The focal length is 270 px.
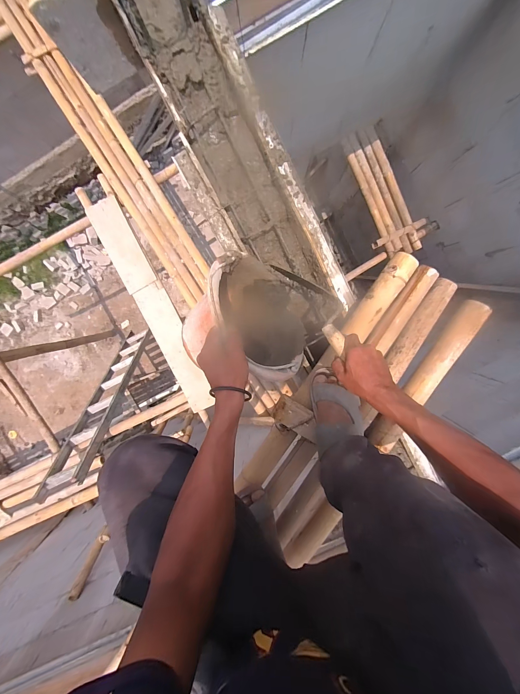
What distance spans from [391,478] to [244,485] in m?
0.463

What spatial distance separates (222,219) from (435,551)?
0.639m

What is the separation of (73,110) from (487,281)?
3.098 m

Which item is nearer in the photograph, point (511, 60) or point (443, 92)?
point (511, 60)

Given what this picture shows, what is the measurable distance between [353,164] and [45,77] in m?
2.186

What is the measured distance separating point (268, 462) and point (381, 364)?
0.362 m

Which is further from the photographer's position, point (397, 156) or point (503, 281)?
point (397, 156)

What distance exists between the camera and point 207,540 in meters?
0.310

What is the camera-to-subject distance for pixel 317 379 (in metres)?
0.579

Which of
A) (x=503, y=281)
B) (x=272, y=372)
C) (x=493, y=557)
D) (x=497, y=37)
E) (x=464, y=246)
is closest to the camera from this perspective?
(x=493, y=557)

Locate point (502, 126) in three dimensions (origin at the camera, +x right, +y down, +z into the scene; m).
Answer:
(1.213, -1.104, 1.371)

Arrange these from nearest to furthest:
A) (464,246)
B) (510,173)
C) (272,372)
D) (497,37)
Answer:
(272,372) < (497,37) < (510,173) < (464,246)

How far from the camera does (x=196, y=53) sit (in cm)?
56.1

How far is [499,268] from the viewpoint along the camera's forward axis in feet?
5.730

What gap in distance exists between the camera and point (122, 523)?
35.1cm

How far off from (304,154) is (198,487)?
1979 millimetres

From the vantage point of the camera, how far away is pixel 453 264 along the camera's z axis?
2.131 metres

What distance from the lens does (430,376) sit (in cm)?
58.9

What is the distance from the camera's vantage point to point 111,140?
77.70 inches

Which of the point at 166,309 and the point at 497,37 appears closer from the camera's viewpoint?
the point at 497,37

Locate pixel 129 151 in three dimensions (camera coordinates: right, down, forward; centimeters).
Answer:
(-95.2, -141.9, 199.1)

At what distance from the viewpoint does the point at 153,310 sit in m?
2.210

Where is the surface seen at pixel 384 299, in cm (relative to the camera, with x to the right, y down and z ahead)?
(26.1, -9.9, 57.4)
